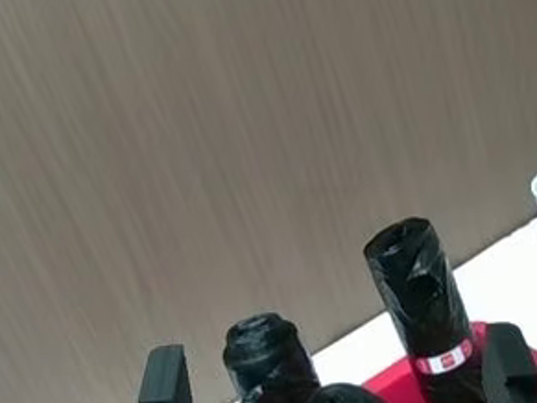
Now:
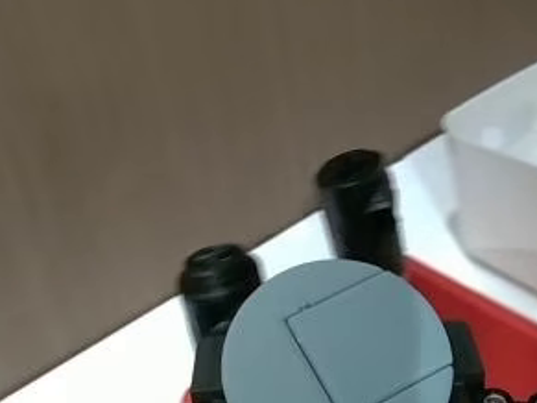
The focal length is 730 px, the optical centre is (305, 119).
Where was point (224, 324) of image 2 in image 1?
[259, 386]
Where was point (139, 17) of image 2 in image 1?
[228, 109]
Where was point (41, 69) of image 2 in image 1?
[142, 163]
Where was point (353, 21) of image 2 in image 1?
[451, 90]
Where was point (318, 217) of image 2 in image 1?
hidden
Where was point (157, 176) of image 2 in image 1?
[261, 253]
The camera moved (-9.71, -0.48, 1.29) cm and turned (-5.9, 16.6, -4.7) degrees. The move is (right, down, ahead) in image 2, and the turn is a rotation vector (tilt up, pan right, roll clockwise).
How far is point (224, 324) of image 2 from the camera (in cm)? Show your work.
Match in image 1: (259, 386)
Lens distortion: small
With the camera's turn undone = (259, 386) rotated by (5.9, -16.6, 4.7) degrees = (22, 304)
Parallax in x = 22 - 224 = -202 px
Pixels from centre = 22 - 305 = -283 px
Depth = (focal length * move right - pixels from centre * move ahead) / parallax = (730 * (-9.71) - (-283) * 1.29) / (-202) = (-7088.3 - (-365.07)) / (-202) = -6723.23 / (-202) = 33.3 cm
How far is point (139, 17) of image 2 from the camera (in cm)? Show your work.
Match in image 1: (228, 109)
Lens distortion: small
With the camera's turn undone = (228, 109) rotated by (5.9, -16.6, 4.7) degrees = (4, 13)
Parallax in x = 4 - 139 = -135 px
Pixels from centre = 4 - 305 = -301 px
Depth = (focal length * move right - pixels from centre * move ahead) / parallax = (730 * (-9.71) - (-301) * 1.29) / (-135) = (-7088.3 - (-388.29)) / (-135) = -6700.01 / (-135) = 49.6 cm
